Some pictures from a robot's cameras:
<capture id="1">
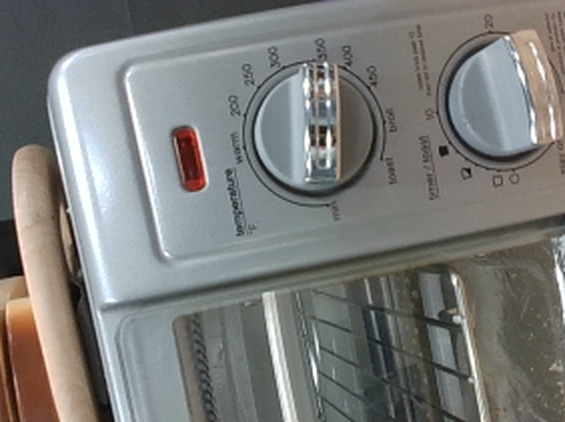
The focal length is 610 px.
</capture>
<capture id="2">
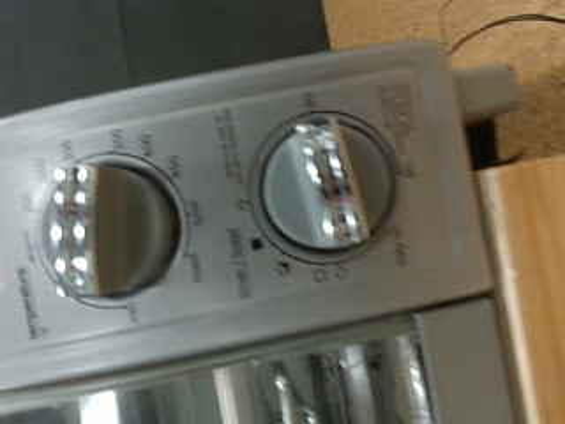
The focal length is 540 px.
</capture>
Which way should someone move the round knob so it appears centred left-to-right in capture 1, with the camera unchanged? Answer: Left
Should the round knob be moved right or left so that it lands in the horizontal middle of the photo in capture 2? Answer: Right
